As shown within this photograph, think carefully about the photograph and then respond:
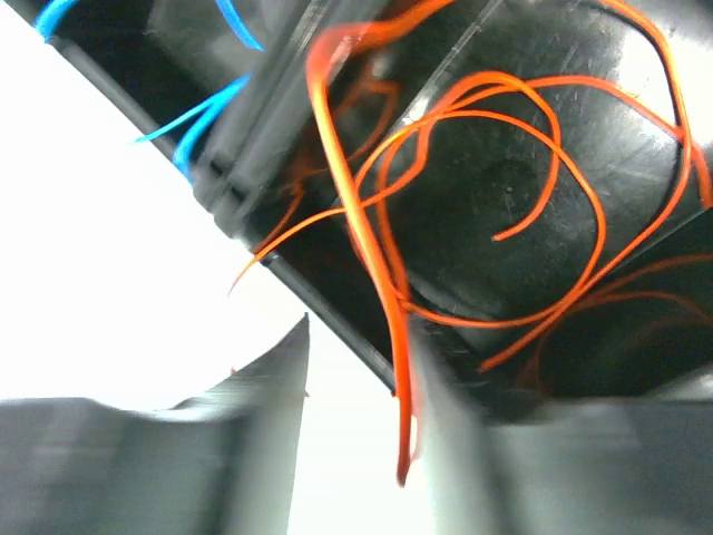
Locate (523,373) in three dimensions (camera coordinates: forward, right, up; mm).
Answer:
(156, 58, -37)

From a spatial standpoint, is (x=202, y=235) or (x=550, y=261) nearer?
(x=550, y=261)

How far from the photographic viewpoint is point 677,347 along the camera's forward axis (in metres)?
0.104

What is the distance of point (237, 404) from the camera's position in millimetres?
73

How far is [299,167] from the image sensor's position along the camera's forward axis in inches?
5.06

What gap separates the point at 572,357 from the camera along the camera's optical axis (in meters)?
0.139

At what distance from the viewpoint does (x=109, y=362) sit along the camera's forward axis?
33.4cm

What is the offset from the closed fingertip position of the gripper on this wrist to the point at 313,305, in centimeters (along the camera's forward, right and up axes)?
(2.0, -1.7, 0.3)

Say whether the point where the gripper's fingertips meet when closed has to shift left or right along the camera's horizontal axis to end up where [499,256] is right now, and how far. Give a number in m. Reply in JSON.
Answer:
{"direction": "right", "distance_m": 0.056}

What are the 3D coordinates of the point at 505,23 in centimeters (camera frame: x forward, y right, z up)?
(14.3, 4.8, 8.1)

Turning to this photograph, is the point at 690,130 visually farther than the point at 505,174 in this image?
No

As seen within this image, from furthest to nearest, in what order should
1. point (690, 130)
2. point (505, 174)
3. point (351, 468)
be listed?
point (351, 468), point (505, 174), point (690, 130)

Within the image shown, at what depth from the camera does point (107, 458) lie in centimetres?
4.0

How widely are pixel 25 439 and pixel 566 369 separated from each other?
0.452ft

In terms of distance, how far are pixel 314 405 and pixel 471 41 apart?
201 mm

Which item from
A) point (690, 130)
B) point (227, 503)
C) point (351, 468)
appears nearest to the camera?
point (227, 503)

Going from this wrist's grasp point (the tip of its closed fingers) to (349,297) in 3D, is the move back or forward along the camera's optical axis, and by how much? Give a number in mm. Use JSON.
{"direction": "forward", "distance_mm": 24}

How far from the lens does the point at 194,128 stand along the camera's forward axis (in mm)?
142

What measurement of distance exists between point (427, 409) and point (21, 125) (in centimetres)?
31.0

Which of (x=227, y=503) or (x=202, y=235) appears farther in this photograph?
(x=202, y=235)

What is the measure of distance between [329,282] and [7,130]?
10.30 inches

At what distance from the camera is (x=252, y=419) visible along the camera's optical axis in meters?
0.076

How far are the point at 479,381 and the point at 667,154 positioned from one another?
0.108m

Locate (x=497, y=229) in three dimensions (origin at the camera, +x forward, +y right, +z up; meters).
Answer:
(0.169, 0.053, 0.016)

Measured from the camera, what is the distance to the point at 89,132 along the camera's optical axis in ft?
0.817

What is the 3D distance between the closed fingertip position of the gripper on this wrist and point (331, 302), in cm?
2.3

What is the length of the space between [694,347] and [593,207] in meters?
0.066
